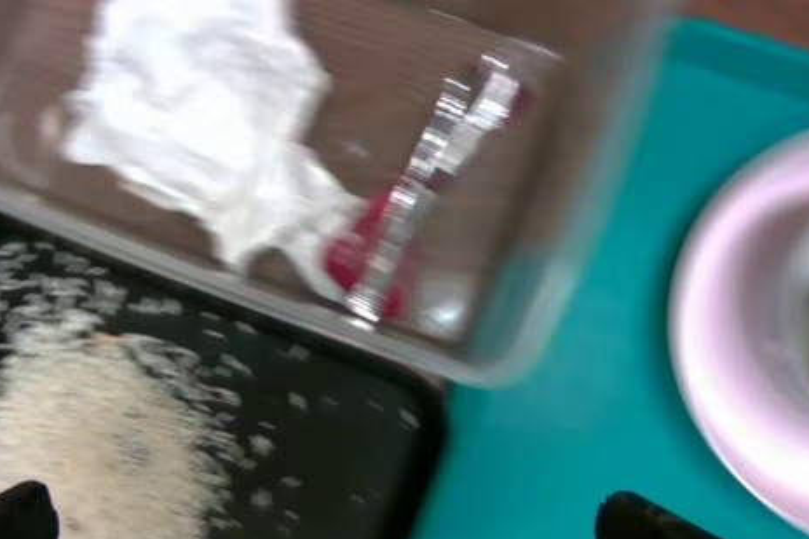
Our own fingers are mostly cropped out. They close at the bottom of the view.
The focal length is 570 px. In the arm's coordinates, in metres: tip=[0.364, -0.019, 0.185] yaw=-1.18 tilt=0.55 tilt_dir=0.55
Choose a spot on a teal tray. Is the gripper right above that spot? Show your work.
Teal tray: at (565, 438)
Going straight down, the gripper lands at: (361, 414)
Gap right in the picture ≈ 0.099 m
Gap up in the picture ≈ -0.009 m
Picture right, in the arm's axes = (cos(yaw), sin(yaw)) = (cos(-1.18), sin(-1.18)) = (0.381, -0.925)
Picture up, in the arm's axes = (-sin(yaw), cos(yaw)) = (0.925, 0.381)
Move = gap right * picture right + gap up * picture up = 0.099 * (0.381, -0.925) + (-0.009) * (0.925, 0.381) = (0.029, -0.095) m
New position = tip + move = (0.364, -0.019) + (0.029, -0.095) = (0.393, -0.114) m
Length of the move = sqrt(0.029^2 + (-0.095)^2) = 0.099 m
Lined up (within 0.02 m)? 0.099 >= 0.02, so no
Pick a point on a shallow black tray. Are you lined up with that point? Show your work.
Shallow black tray: at (360, 461)
Going straight down, the gripper lands at: (361, 414)
Gap right in the picture ≈ 0.000 m
Gap up in the picture ≈ -0.023 m
Picture right, in the arm's axes = (cos(yaw), sin(yaw)) = (cos(-1.18), sin(-1.18)) = (0.381, -0.925)
Picture up, in the arm's axes = (-sin(yaw), cos(yaw)) = (0.925, 0.381)
Move = gap right * picture right + gap up * picture up = 0.000 * (0.381, -0.925) + (-0.023) * (0.925, 0.381) = (-0.021, -0.009) m
New position = tip + move = (0.364, -0.019) + (-0.021, -0.009) = (0.343, -0.028) m
Length of the move = sqrt((-0.021)^2 + (-0.009)^2) = 0.023 m
Lined up (within 0.02 m)? 0.023 >= 0.02, so no
